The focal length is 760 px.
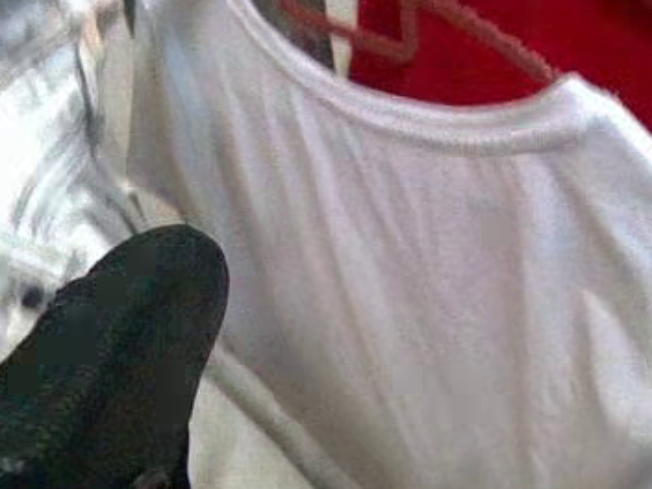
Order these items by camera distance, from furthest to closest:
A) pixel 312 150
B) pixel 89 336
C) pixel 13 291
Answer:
pixel 312 150
pixel 13 291
pixel 89 336

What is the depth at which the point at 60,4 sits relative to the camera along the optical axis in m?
0.319

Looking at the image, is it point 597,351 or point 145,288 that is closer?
point 145,288

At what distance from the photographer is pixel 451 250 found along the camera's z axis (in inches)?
12.19

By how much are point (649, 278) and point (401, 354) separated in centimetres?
14.4

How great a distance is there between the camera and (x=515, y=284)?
0.949ft

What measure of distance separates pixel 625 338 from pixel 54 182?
0.196 m

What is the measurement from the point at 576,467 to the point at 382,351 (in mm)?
108

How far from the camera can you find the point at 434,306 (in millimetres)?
332

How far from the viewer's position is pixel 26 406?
0.065 metres

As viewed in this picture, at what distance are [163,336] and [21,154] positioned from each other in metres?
0.177

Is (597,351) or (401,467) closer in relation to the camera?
(597,351)

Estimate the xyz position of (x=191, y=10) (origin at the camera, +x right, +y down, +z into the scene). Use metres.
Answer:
(-0.064, -0.112, 0.364)

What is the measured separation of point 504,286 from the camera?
0.294 m

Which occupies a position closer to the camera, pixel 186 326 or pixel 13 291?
pixel 186 326

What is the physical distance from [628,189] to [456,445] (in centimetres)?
17.4

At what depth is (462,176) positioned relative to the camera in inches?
11.37

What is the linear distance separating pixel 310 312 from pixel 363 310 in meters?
0.031

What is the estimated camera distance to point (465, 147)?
0.282m

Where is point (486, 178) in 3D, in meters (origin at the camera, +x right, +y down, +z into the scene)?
(0.061, -0.025, 0.281)

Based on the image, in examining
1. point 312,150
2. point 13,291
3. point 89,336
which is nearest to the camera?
point 89,336

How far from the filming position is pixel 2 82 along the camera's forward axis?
0.246 meters

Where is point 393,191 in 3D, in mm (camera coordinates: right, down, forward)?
(29, -22, 320)
